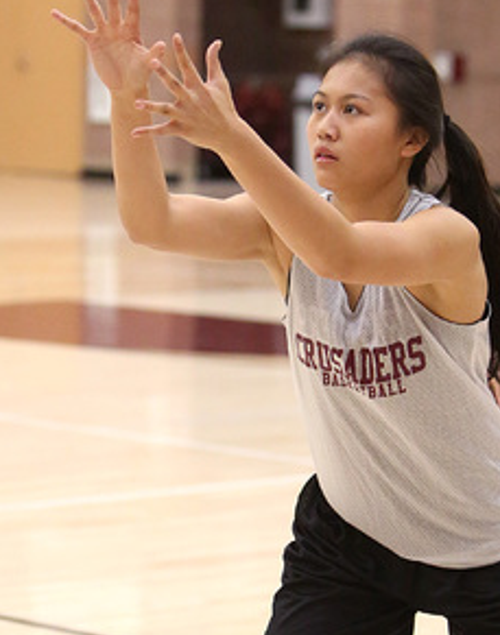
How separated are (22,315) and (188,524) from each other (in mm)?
8763

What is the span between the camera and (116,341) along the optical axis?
1921 cm

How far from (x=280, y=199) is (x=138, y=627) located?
505cm

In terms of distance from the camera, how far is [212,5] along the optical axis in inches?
1522

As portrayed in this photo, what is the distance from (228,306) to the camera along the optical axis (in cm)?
2241

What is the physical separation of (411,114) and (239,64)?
33.7m

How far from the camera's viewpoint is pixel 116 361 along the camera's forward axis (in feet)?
59.2

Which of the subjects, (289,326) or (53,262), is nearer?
(289,326)

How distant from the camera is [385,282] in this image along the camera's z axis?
5.05 metres

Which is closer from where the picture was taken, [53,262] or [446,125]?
[446,125]

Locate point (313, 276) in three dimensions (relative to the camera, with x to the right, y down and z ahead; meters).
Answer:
(0.08, -0.06, 5.43)

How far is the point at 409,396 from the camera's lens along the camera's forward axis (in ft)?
17.6

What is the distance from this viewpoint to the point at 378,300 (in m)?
5.34

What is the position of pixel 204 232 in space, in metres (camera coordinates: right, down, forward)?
(-0.06, -0.11, 5.48)

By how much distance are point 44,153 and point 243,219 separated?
3339 cm

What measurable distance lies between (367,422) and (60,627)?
440 cm

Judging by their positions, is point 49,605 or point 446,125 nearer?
point 446,125

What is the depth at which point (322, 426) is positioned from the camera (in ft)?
18.1

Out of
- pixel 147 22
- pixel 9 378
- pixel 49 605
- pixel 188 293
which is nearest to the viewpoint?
pixel 49 605

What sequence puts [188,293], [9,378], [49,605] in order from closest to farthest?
[49,605]
[9,378]
[188,293]

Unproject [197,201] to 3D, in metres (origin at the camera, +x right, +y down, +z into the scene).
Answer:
(-0.07, -0.16, 5.52)

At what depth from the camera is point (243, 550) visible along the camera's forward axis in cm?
1135

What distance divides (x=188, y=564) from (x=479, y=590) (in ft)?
18.3
